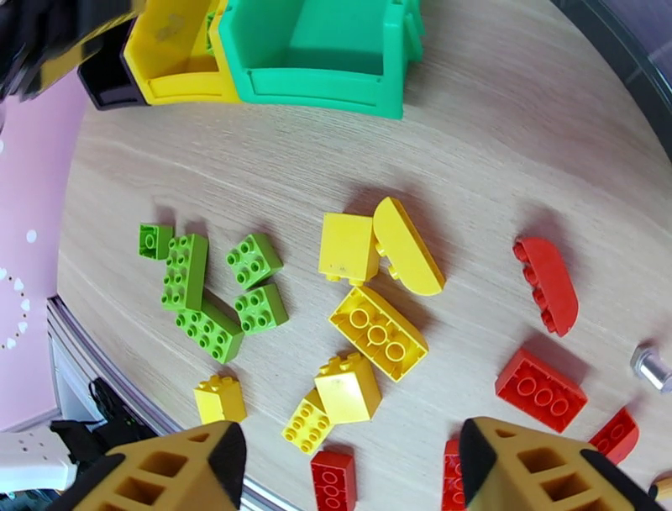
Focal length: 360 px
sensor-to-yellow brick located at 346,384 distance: 227 millimetres
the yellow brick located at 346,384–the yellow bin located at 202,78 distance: 251 millimetres
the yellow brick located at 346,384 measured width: 42 millimetres
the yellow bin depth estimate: 227 millimetres
